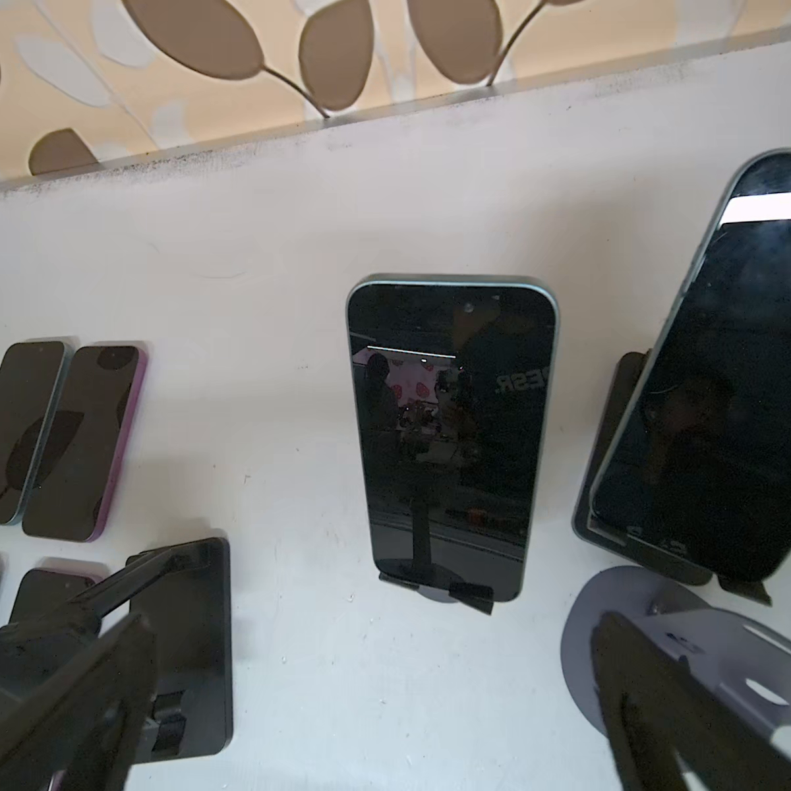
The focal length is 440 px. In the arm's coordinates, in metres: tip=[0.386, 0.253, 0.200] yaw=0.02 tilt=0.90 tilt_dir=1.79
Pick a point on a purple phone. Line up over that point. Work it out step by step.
Purple phone: at (70, 501)
Going straight down, the gripper lands at: (445, 613)
Gap right in the image ≈ -0.282 m
Gap up in the image ≈ 0.069 m
Image right, in the arm's axes = (cos(yaw), sin(yaw)) = (cos(0.02), sin(0.02)) = (1.000, 0.020)
Image up, in the arm's axes = (-sin(yaw), cos(yaw)) = (-0.020, 1.000)
Move = gap right × image right + gap up × image up = -0.282 × (1.000, 0.020) + 0.069 × (-0.020, 1.000) = (-0.283, 0.063) m
New position = tip + move = (0.386, 0.253) + (-0.283, 0.063) = (0.103, 0.316) m
Distance to move = √((-0.283)² + 0.063²) = 0.290 m
Lined up before moving (within 0.02 m)? 0.290 ≥ 0.02, so no
